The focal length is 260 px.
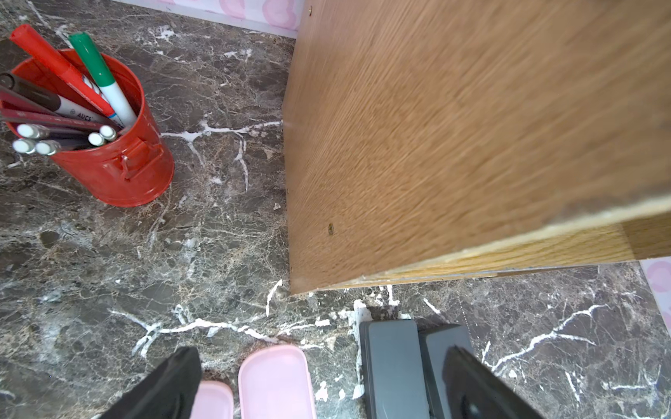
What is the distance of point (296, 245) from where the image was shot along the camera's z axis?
0.291 meters

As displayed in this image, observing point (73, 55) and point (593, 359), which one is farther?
point (593, 359)

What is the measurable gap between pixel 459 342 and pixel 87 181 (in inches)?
17.76

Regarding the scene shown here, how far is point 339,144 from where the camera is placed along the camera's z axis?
0.166m

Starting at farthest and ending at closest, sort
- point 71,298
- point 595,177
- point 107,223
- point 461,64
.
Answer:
point 107,223, point 71,298, point 461,64, point 595,177

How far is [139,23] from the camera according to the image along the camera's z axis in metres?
0.359

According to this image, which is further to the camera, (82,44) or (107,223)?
(107,223)

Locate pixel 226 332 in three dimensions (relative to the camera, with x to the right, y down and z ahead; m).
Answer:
(-0.122, 0.128, 0.281)

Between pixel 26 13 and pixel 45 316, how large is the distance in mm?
361

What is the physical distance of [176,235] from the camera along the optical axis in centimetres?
29.3

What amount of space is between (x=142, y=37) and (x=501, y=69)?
0.469m

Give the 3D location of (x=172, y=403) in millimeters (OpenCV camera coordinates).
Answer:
(-50, 55, 76)

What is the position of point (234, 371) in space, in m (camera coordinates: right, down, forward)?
(-0.109, 0.164, 0.273)

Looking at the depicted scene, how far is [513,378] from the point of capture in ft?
1.260

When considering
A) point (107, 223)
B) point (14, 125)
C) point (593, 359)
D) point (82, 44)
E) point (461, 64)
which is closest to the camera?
point (461, 64)

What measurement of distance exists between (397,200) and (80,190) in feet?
1.158

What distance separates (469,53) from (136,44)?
0.452 meters

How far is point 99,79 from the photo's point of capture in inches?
8.42

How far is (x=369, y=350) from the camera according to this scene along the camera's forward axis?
0.307 m

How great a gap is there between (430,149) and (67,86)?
30.4 cm

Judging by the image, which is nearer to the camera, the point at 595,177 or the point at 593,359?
the point at 595,177

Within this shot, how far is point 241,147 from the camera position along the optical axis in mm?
353

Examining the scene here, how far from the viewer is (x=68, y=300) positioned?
0.798 ft
